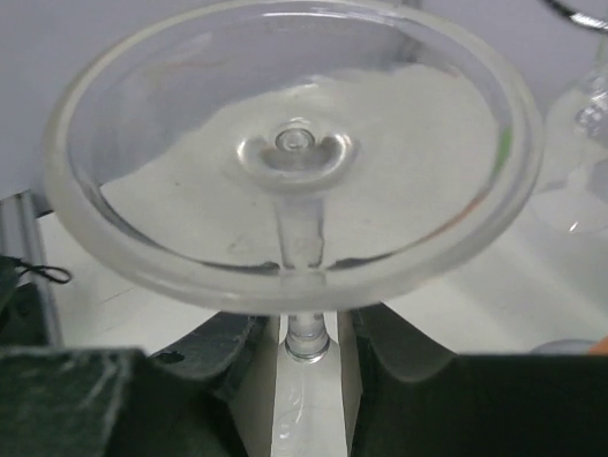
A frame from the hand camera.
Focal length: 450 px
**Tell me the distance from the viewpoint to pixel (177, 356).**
About 0.076 m

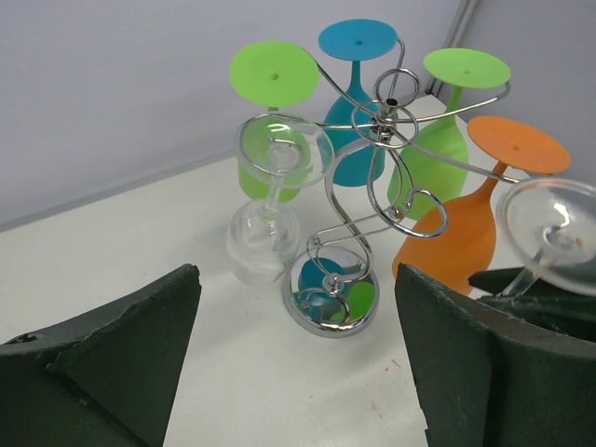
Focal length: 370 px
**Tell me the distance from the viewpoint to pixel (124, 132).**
About 0.596 m

